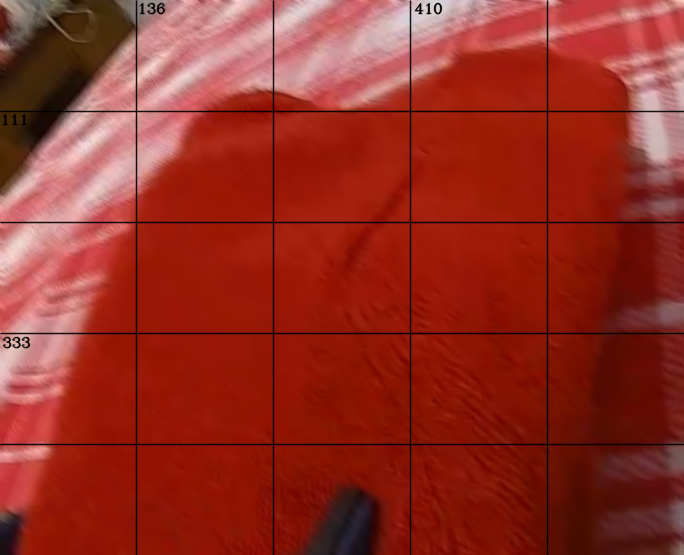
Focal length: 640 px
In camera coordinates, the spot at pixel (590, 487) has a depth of 12.7 centimetres.
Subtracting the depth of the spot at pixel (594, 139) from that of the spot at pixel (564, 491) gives -4.9 centimetres.
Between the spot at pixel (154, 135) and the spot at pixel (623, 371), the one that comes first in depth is the spot at pixel (623, 371).
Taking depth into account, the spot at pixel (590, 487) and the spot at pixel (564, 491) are 3.1 centimetres apart.
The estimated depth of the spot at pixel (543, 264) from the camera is 13.0 centimetres.
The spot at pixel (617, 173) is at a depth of 14.4 centimetres.
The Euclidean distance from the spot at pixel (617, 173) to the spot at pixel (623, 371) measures 5.0 centimetres.
